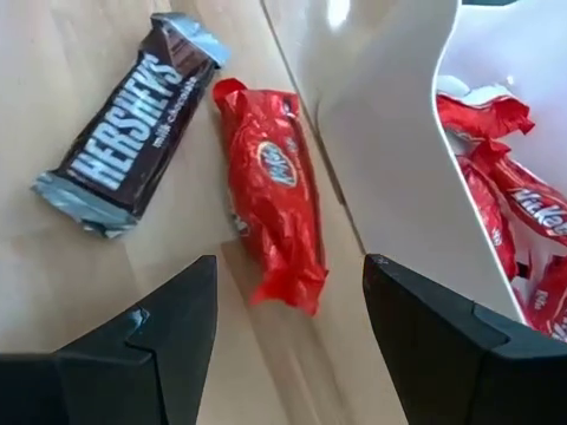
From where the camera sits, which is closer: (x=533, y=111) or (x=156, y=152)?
(x=156, y=152)

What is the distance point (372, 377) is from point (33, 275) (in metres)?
0.123

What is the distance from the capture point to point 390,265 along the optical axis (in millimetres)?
100

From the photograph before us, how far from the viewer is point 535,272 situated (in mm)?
194

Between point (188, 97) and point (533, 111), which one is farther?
point (533, 111)

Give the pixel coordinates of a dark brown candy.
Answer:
(131, 123)

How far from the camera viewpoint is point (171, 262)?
124 mm

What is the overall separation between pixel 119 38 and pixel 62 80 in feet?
0.092

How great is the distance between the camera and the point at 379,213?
0.148 m

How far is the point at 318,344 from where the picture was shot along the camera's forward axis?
0.466 feet

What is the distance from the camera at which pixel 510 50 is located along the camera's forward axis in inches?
8.01

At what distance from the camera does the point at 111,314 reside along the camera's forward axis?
11.1 cm

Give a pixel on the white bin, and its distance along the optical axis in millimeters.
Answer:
(385,142), 135 millimeters

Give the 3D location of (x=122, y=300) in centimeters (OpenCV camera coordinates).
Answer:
(-4.9, 2.7, 11.4)

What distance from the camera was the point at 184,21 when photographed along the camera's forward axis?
14.1cm

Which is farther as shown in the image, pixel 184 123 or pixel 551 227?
pixel 551 227

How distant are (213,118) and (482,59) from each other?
15.5 centimetres

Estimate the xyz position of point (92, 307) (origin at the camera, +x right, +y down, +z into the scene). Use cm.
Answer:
(-5.6, 2.8, 10.9)

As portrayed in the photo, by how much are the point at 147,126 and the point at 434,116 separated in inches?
3.50
